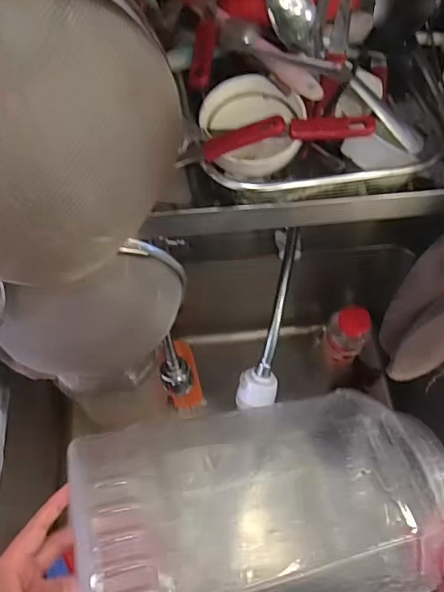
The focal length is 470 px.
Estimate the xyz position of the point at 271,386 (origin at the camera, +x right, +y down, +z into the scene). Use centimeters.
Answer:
(6.3, 11.6, 60.6)

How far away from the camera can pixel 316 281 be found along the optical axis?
41.70 inches

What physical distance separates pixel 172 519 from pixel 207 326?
30.98 inches

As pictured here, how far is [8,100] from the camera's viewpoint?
0.933 ft

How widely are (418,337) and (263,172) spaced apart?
23.1 centimetres

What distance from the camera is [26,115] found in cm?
29.6

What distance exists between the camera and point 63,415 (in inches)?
37.08

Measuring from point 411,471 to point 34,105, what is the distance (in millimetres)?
389

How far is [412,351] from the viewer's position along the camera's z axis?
1.585 feet

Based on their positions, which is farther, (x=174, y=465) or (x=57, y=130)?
(x=174, y=465)

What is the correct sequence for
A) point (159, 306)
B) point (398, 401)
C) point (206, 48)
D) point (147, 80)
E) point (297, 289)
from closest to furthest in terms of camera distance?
point (147, 80) → point (206, 48) → point (159, 306) → point (398, 401) → point (297, 289)

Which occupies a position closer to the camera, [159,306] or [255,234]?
[159,306]

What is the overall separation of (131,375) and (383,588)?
50.8cm

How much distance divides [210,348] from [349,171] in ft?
2.343

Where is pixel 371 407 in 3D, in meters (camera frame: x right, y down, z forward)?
(0.135, 0.101, 0.429)

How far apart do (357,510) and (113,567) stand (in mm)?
192

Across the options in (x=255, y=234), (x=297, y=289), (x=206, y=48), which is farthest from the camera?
(x=297, y=289)

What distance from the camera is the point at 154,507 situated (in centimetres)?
33.5

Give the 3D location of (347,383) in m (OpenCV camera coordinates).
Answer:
(0.274, 0.190, 1.031)

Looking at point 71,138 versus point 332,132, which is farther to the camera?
point 332,132

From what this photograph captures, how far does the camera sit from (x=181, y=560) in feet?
1.078

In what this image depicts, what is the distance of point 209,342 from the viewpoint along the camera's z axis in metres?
1.095

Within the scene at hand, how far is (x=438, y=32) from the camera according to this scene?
0.444 meters
